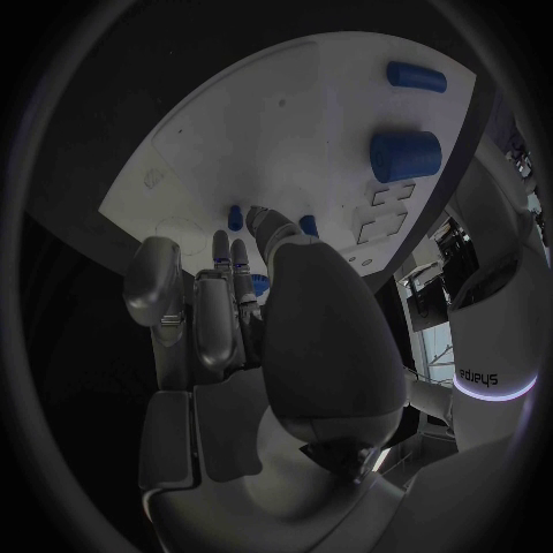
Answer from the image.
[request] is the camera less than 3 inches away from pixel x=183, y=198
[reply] No.
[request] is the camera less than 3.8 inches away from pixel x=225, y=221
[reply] No.
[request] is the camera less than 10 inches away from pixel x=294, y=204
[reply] Yes.
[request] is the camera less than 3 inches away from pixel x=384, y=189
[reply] No.
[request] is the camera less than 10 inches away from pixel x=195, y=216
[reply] Yes.
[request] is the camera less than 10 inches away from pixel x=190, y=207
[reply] Yes.
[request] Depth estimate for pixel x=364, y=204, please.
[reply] Roughly 6.2 inches.
